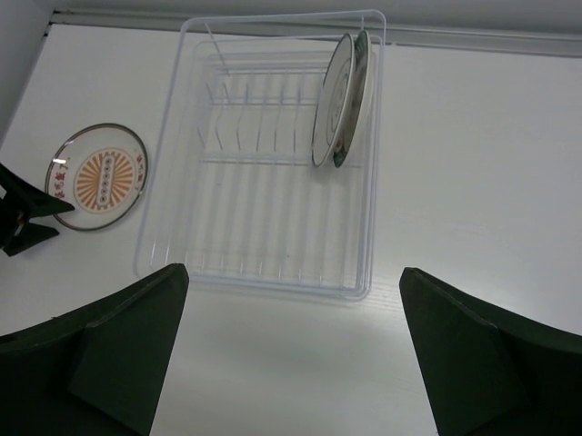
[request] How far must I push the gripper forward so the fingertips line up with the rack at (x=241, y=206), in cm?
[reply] Roughly 32.0cm.
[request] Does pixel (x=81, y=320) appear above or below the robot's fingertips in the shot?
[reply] Below.
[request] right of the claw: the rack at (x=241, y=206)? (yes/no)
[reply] no
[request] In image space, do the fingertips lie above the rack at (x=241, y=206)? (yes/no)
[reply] No.
